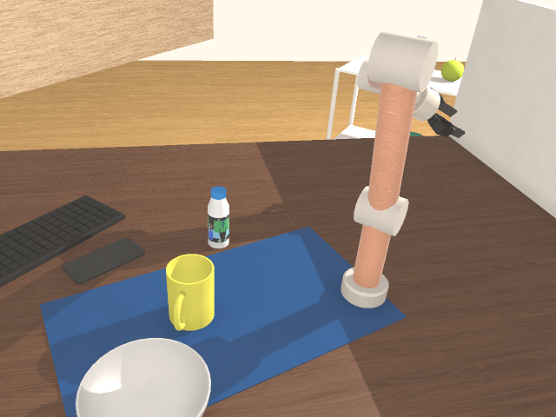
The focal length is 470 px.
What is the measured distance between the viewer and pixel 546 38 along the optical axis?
1.158 metres

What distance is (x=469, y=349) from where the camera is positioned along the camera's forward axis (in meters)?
0.787

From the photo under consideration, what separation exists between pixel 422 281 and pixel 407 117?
1.326 feet

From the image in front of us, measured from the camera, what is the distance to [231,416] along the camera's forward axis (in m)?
0.654

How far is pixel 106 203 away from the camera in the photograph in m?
1.088

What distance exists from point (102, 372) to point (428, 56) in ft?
1.976

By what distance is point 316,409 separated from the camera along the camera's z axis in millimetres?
672

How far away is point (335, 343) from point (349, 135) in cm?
132.2

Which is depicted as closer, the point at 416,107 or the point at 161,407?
the point at 161,407

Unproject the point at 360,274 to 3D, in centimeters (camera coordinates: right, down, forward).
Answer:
(14.7, 11.6, 83.5)

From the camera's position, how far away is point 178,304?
2.338ft

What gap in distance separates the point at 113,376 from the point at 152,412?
0.077 meters

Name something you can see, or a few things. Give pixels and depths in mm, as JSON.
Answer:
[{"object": "phone", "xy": [102, 261], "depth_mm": 903}, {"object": "mug", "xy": [190, 294], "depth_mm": 736}, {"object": "bottle", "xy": [218, 218], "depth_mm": 934}]

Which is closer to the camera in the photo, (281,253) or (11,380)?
(11,380)

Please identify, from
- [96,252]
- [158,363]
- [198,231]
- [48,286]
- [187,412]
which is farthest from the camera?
[198,231]

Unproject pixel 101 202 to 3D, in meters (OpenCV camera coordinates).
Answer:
(-0.399, -0.013, 1.064)

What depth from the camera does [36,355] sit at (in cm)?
71.8

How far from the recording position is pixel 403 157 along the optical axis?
0.693 metres
